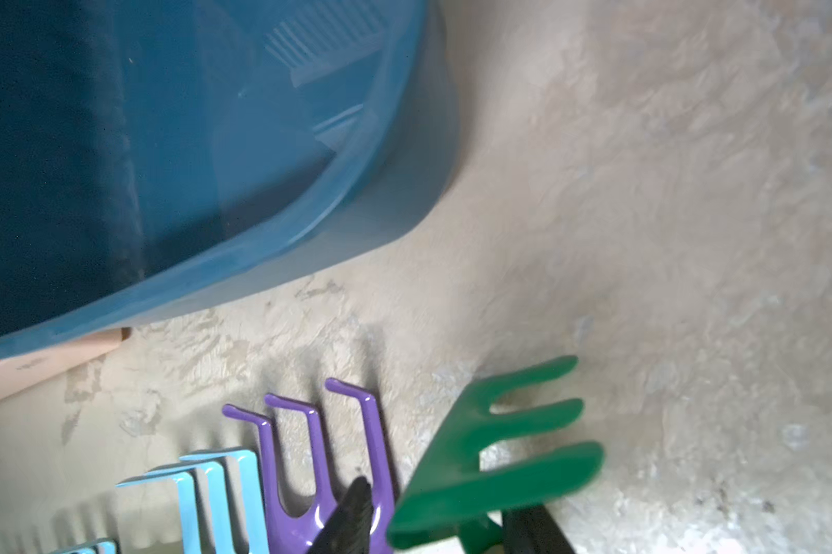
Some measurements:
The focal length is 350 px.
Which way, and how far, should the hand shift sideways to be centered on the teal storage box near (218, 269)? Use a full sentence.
The left/right gap between the gripper fingers and the teal storage box near (218, 269) measures 5.8 cm left.
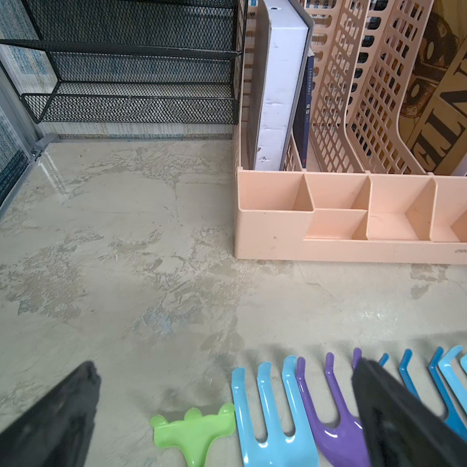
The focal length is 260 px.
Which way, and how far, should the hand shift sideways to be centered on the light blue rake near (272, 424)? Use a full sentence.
The left/right gap between the gripper fingers and the light blue rake near (272, 424) measures 3.8 cm right.
